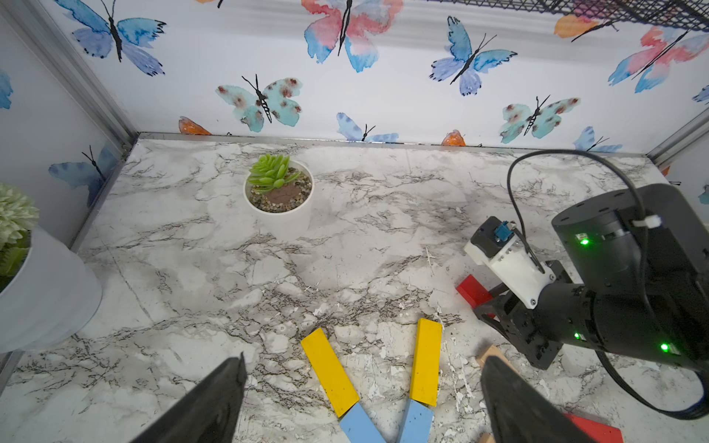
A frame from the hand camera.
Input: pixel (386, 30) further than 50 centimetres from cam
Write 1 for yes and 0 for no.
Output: 0
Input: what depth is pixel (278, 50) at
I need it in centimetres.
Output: around 39.7 centimetres
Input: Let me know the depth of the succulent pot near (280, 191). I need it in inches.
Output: around 12.9 inches
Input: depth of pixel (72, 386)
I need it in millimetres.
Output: around 278 millimetres
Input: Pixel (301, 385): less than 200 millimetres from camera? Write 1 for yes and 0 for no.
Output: 0
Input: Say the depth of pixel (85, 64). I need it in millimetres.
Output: around 393 millimetres
